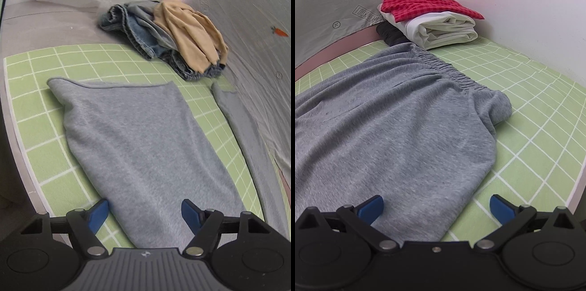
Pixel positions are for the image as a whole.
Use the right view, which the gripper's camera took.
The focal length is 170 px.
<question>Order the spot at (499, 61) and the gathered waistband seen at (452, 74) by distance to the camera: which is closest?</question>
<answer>the gathered waistband seen at (452, 74)</answer>
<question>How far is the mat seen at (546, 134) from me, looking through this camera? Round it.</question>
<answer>21 cm</answer>
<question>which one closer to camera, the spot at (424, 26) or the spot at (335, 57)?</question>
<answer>the spot at (424, 26)</answer>
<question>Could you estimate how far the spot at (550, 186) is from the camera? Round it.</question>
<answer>16 cm</answer>
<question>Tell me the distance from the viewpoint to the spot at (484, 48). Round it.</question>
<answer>43 cm</answer>
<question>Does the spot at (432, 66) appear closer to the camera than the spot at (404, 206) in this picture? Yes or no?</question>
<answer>no</answer>
